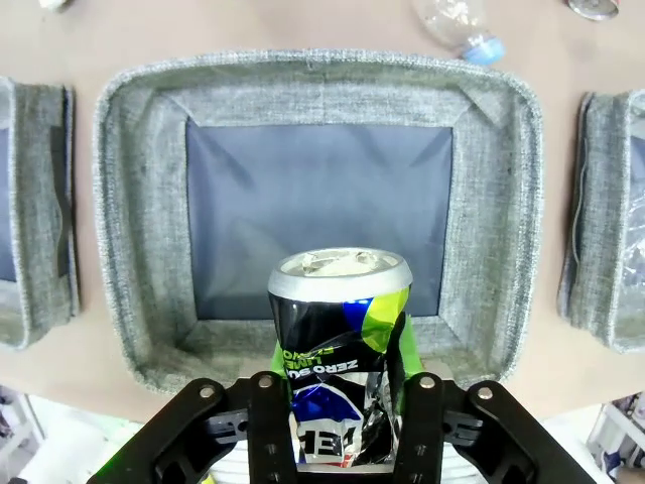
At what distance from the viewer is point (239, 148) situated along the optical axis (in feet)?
0.870

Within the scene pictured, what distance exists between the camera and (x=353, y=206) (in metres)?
0.278

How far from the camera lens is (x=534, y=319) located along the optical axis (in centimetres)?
30.7

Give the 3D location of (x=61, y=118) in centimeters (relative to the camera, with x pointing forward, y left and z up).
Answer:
(24.3, 22.9, 11.1)

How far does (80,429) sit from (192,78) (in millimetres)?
586

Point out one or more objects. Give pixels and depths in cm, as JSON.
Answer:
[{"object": "can", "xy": [338, 303], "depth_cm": 10.7}]

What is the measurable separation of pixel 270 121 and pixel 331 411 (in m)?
0.215

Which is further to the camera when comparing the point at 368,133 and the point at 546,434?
the point at 368,133

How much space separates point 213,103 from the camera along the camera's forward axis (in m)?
0.249

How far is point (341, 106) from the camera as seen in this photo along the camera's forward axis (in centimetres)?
25.7

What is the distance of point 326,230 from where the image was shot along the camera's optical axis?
28.2 cm

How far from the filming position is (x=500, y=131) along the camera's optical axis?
239mm

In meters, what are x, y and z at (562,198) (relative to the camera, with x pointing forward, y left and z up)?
(0.282, -0.213, 0.044)

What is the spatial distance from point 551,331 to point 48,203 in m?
0.474

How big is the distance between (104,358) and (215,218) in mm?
195

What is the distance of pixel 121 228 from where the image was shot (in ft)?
0.730

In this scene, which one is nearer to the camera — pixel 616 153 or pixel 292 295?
pixel 292 295

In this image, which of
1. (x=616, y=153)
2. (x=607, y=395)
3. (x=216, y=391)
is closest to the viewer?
(x=216, y=391)
